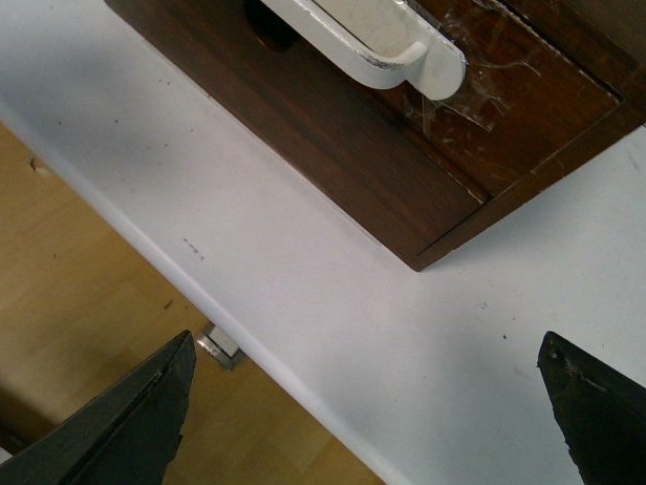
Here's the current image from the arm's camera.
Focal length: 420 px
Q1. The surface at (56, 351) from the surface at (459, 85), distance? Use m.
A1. 1.027

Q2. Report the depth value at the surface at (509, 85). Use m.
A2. 0.178

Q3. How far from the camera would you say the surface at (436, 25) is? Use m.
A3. 0.180

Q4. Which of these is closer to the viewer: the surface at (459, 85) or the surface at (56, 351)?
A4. surface at (459, 85)

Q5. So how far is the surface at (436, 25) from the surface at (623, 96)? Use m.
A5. 0.078

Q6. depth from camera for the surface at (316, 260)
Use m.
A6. 0.316

